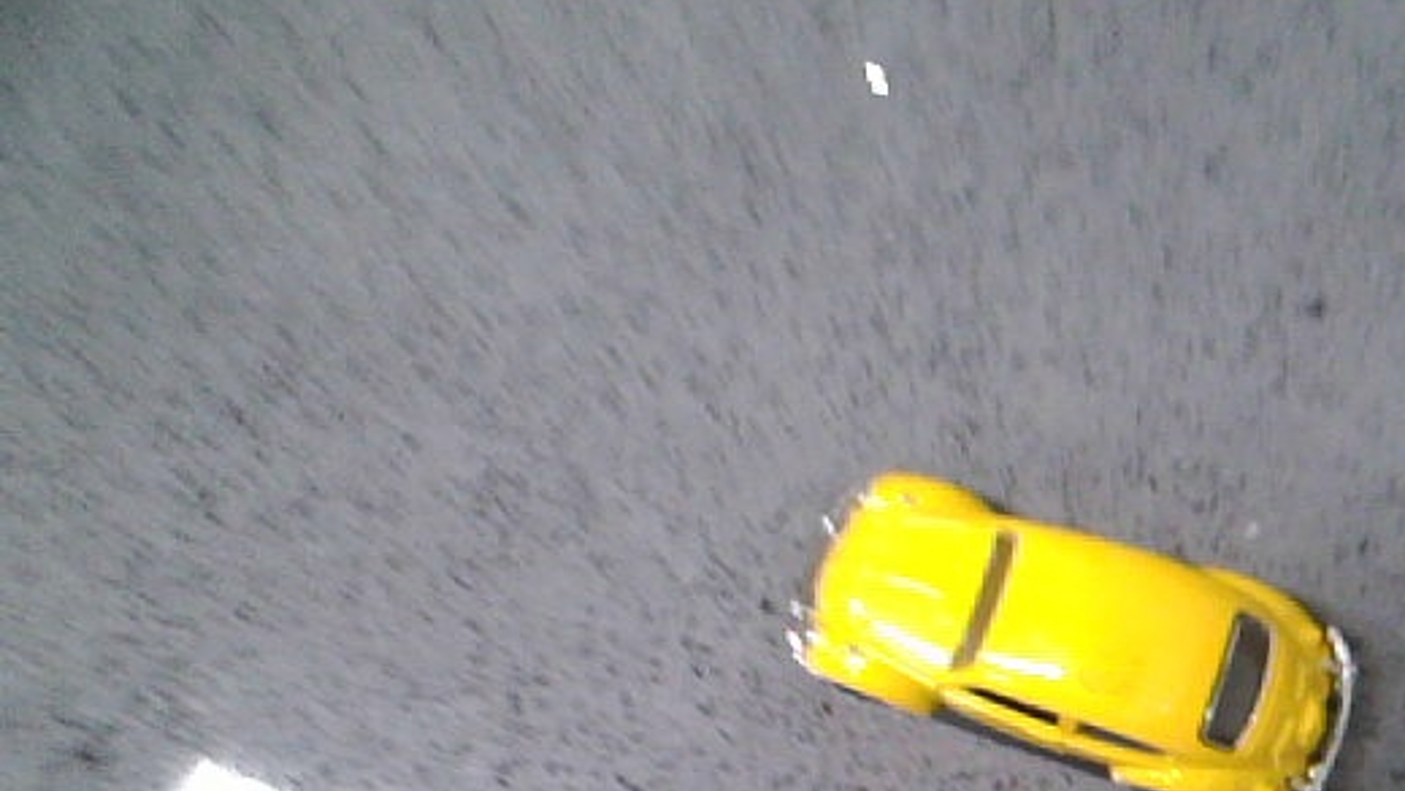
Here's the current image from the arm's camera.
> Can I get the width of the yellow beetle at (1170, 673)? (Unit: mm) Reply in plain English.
The width of the yellow beetle at (1170, 673) is 41mm.
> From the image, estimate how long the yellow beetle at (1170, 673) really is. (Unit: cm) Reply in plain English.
Along its longest axis, the yellow beetle at (1170, 673) measures 11.0cm.
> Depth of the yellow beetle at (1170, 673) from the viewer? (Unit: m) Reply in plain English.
The yellow beetle at (1170, 673) sits 0.244m from the camera.
